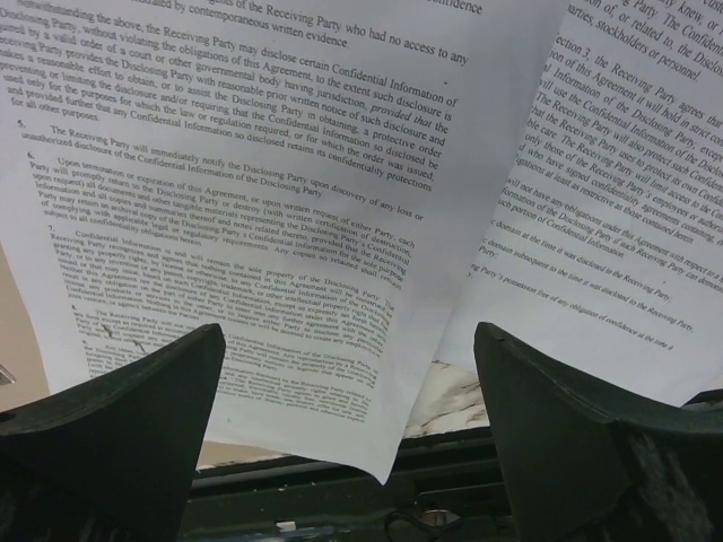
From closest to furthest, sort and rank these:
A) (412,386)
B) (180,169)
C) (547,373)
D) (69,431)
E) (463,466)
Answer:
(69,431)
(547,373)
(180,169)
(412,386)
(463,466)

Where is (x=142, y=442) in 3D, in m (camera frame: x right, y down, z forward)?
(-0.048, 0.037, 0.096)

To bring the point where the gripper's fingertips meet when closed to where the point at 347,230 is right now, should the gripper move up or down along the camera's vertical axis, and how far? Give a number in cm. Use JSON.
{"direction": "up", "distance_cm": 3.7}

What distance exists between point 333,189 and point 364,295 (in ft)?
0.172

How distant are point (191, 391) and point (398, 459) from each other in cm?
18.6

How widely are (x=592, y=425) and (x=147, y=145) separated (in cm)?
17.0

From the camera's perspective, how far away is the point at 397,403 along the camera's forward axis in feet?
0.804

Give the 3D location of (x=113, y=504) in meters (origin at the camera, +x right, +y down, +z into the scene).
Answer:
(-0.048, 0.045, 0.084)

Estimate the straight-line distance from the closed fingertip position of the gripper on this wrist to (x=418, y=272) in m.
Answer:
0.055

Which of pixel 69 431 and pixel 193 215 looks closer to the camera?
pixel 69 431

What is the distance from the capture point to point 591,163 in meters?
0.158

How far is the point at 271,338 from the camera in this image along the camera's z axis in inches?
8.74

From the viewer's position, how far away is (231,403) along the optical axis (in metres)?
0.256

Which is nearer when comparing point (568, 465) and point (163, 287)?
point (568, 465)

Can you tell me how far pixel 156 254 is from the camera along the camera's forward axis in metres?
0.197

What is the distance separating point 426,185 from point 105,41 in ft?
0.397

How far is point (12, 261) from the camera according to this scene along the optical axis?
20.5 cm

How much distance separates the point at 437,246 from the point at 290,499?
233 mm

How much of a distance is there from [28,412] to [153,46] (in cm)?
12.3

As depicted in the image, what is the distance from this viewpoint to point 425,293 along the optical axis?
0.197 m

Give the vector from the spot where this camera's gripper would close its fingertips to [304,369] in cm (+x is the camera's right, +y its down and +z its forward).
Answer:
(-2.6, 3.1, 8.5)

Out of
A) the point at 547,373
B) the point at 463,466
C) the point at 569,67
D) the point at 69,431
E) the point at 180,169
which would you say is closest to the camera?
the point at 69,431

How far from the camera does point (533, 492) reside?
0.324 ft

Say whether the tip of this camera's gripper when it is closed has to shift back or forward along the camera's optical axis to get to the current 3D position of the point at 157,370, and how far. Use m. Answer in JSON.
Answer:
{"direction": "back", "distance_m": 0.047}

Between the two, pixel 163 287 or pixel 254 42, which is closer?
pixel 254 42

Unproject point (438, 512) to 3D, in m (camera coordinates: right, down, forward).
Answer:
(0.051, 0.165, 0.303)

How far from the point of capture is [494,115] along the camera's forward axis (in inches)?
5.92
